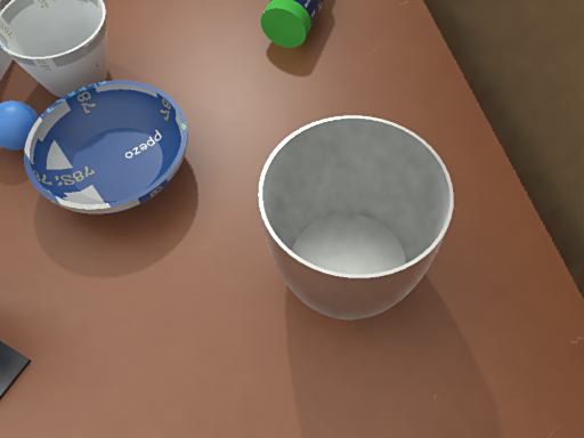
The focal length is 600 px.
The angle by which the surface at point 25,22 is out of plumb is 14°.
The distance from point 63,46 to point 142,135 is 14 centimeters.
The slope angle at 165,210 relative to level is 0°.
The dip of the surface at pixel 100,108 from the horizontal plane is 49°.
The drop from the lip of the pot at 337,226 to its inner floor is 10 centimeters.
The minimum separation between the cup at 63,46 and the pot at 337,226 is 22 centimeters.
